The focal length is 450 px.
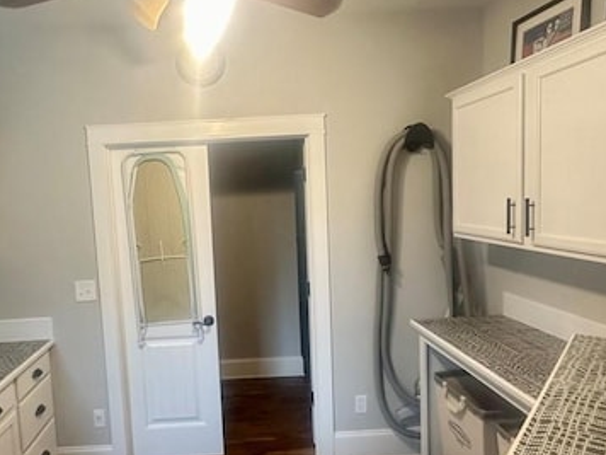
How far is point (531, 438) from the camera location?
1.07 m

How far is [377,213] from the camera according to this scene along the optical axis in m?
2.71

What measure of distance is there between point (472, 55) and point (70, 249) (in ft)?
8.54

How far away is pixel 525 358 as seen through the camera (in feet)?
6.61

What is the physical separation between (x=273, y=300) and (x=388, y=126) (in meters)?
2.16

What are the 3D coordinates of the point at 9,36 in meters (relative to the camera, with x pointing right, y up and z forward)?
(-1.68, 1.09, 2.31)

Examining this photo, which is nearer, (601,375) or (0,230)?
(601,375)

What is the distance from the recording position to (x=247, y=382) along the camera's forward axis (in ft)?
13.3

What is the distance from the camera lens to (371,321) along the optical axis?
2.80 m

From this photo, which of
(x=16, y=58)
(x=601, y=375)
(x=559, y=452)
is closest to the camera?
(x=559, y=452)

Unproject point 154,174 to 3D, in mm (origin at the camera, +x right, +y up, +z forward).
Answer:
(-943, 326, 2660)

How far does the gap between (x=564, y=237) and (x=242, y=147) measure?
2.60 meters

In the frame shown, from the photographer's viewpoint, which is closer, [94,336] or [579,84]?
[579,84]

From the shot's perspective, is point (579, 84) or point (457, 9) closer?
point (579, 84)

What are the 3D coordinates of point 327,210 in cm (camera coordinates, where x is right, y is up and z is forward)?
(12, 10, 269)

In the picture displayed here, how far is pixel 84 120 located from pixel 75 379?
1559 millimetres

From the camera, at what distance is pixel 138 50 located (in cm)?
243

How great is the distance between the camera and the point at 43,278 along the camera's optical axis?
2.44 meters

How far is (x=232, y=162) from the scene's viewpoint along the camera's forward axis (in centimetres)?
397

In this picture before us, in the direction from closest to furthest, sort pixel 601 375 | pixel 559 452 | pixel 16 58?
1. pixel 559 452
2. pixel 601 375
3. pixel 16 58

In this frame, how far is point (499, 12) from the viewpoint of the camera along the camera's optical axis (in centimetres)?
263

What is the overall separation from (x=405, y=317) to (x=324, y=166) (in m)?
1.05

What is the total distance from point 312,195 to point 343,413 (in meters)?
1.36
